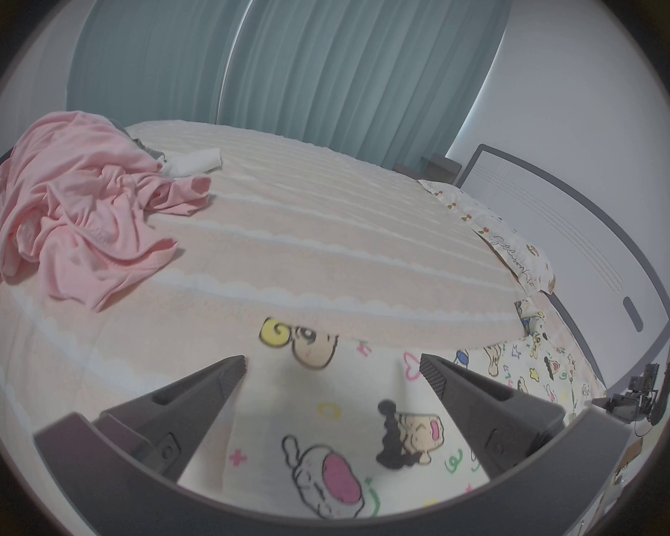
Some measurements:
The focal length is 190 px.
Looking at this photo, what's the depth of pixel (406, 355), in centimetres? 12.3 cm.
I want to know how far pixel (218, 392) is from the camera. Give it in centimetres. 6.2 cm.
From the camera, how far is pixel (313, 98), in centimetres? 87.2 cm.
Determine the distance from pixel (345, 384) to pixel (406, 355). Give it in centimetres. 5.4 cm.
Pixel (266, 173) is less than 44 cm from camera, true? Yes.
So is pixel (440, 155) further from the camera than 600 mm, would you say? Yes.
